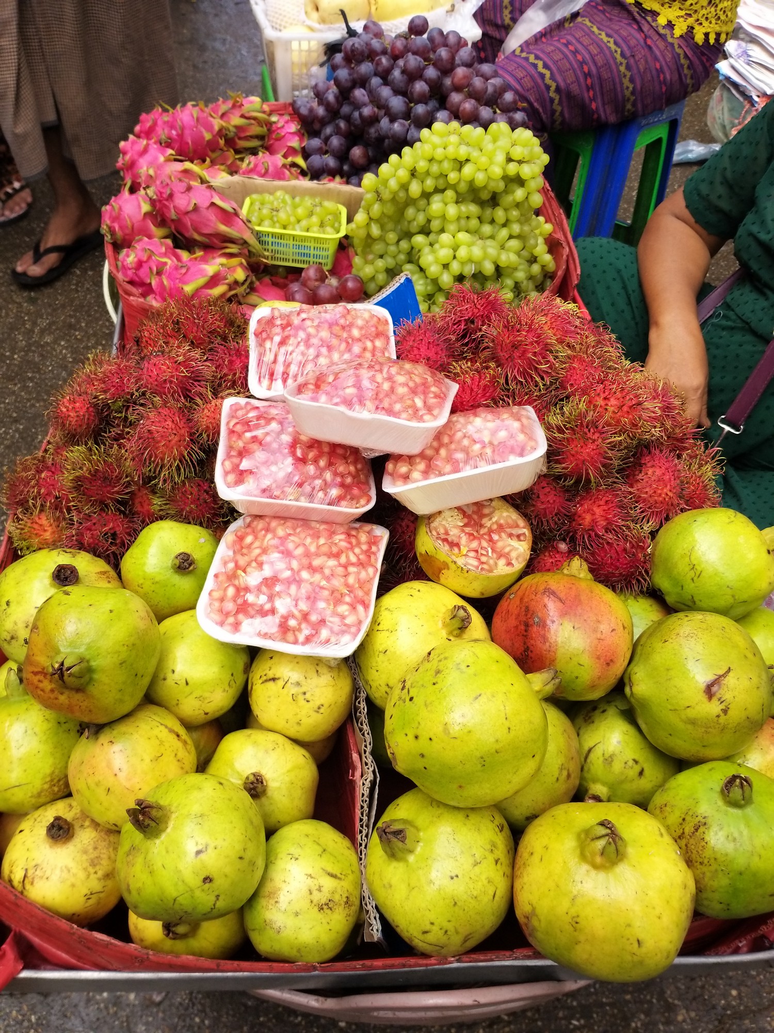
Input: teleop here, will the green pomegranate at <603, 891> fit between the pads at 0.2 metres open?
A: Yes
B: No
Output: A
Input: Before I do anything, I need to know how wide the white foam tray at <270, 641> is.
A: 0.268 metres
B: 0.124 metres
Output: B
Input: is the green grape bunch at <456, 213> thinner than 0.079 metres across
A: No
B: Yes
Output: A
